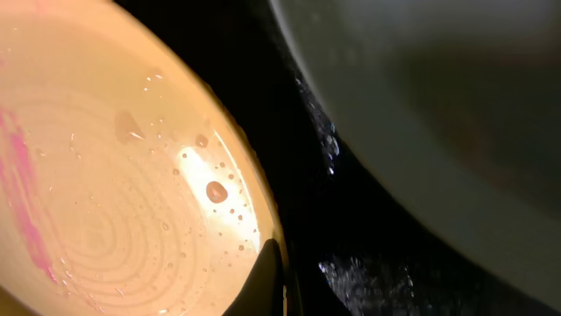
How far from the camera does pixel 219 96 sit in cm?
8.7

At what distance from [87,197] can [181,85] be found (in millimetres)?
64

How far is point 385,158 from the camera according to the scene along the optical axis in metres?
0.075

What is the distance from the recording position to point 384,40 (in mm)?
66

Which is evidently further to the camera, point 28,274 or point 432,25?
point 28,274

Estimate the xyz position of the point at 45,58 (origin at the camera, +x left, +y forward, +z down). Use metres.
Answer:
(0.081, 0.098, -0.034)

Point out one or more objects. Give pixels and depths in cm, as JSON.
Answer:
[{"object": "wet yellow plate", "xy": [115, 176], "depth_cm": 10.5}, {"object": "wet tray floor", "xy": [350, 254], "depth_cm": 9.1}, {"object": "back mint plate", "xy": [439, 106], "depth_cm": 6.8}]

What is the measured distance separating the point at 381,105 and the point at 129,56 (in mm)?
78

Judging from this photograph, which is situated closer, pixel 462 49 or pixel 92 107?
pixel 462 49

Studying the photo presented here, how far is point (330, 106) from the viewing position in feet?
0.247

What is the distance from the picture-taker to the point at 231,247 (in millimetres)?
99

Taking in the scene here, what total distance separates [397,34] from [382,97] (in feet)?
0.048

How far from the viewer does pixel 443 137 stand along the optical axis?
0.228ft

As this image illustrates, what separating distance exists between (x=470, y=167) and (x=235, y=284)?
0.085 m

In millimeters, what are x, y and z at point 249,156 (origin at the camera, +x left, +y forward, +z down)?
(9, 89, 0)

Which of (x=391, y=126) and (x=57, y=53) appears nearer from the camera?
(x=391, y=126)

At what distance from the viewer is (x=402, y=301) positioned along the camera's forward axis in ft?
0.294

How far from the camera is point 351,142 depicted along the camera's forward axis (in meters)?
0.077
